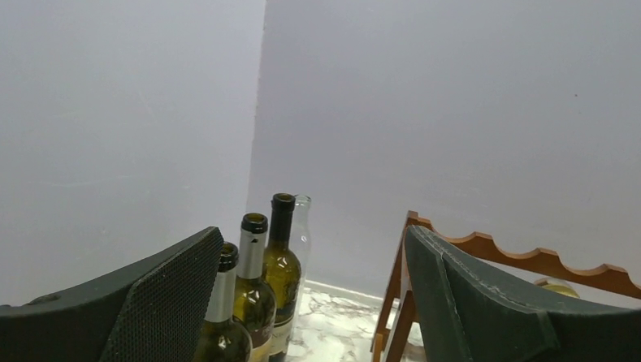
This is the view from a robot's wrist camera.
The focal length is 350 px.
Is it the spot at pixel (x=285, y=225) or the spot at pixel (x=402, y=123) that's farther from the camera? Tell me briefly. the spot at pixel (x=402, y=123)
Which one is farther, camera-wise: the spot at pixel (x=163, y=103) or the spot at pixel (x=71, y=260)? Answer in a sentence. The spot at pixel (x=163, y=103) is the farther one.
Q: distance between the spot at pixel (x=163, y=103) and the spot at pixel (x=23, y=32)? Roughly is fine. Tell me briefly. Looks like 17 centimetres.
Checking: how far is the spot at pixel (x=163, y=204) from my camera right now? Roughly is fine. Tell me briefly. About 48 centimetres from the camera.
